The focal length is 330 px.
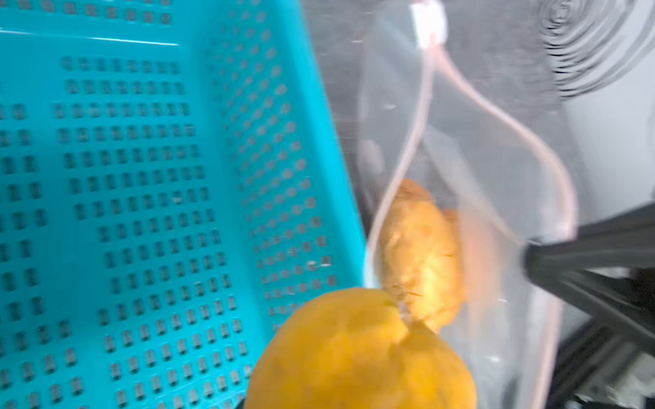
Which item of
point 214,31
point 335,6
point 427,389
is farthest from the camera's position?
point 335,6

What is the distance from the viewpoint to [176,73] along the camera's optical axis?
0.257 meters

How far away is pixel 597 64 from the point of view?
22.73 inches

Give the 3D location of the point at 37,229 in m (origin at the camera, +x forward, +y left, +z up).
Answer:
(0.198, 0.163, -0.014)

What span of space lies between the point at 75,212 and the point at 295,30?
0.536 feet

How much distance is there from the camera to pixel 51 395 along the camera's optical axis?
18.4 centimetres

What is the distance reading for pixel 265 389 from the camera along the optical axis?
2.71 inches

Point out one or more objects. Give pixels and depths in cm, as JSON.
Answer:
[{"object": "orange-brown potato", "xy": [357, 404], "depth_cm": 6.3}]

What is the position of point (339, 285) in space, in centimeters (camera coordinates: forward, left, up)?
(17.4, -0.7, -4.0)

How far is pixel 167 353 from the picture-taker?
21.4 centimetres

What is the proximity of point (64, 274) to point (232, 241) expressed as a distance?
0.095 m

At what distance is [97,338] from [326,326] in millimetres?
188

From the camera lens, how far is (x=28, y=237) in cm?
19.5

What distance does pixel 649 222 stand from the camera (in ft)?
0.461

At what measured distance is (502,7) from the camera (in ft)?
1.770

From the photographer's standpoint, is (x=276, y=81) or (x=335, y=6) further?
(x=335, y=6)

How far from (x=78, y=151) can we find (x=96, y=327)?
0.100 meters

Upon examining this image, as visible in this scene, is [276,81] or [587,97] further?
[587,97]
